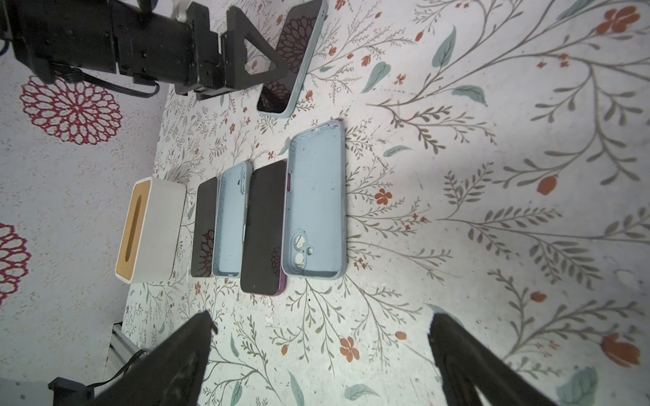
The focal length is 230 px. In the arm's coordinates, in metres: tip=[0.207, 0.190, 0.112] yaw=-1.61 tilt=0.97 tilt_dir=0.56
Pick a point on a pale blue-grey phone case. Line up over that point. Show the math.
Pale blue-grey phone case: pixel (315, 198)
Going straight down, the gripper lands at: (409, 303)
Offset right in the image ≈ -0.088 m
Offset up in the image ≈ 0.091 m
Image right, in the arm's axes = (cos(yaw), sin(yaw)) = (cos(-1.61), sin(-1.61)) = (-0.039, -0.999)
Image up, in the arm's axes = (-sin(yaw), cos(yaw)) = (0.999, -0.039)
Move = offset right * image right + offset up * image up = -0.088 * (-0.039, -0.999) + 0.091 * (0.999, -0.039) = (0.094, 0.084) m
New position = tip + move = (0.207, 0.190) + (0.094, 0.084) = (0.301, 0.274) m
Distance to move = sqrt(0.094^2 + 0.084^2) = 0.126 m
Lined up before the move (within 0.02 m)? 0.126 >= 0.02, so no
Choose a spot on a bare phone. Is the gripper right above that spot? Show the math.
Bare phone: pixel (262, 275)
Going straight down, the gripper lands at: (409, 303)
Offset right in the image ≈ -0.160 m
Offset up in the image ≈ 0.015 m
Image right, in the arm's axes = (cos(yaw), sin(yaw)) = (cos(-1.61), sin(-1.61)) = (-0.039, -0.999)
Image up, in the arm's axes = (-sin(yaw), cos(yaw)) = (0.999, -0.039)
Move = offset right * image right + offset up * image up = -0.160 * (-0.039, -0.999) + 0.015 * (0.999, -0.039) = (0.021, 0.159) m
New position = tip + move = (0.207, 0.190) + (0.021, 0.159) = (0.228, 0.349) m
Distance to move = sqrt(0.021^2 + 0.159^2) = 0.160 m
Lined up (within 0.02 m)? 0.160 >= 0.02, so no
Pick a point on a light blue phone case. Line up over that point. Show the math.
Light blue phone case: pixel (285, 114)
Going straight down, the gripper lands at: (409, 303)
Offset right in the image ≈ -0.133 m
Offset up in the image ≈ 0.202 m
Image right, in the arm's axes = (cos(yaw), sin(yaw)) = (cos(-1.61), sin(-1.61)) = (-0.039, -0.999)
Image up, in the arm's axes = (-sin(yaw), cos(yaw)) = (0.999, -0.039)
Move = offset right * image right + offset up * image up = -0.133 * (-0.039, -0.999) + 0.202 * (0.999, -0.039) = (0.207, 0.125) m
New position = tip + move = (0.207, 0.190) + (0.207, 0.125) = (0.414, 0.315) m
Distance to move = sqrt(0.207^2 + 0.125^2) = 0.242 m
Lined up before the move (within 0.02 m)? 0.242 >= 0.02, so no
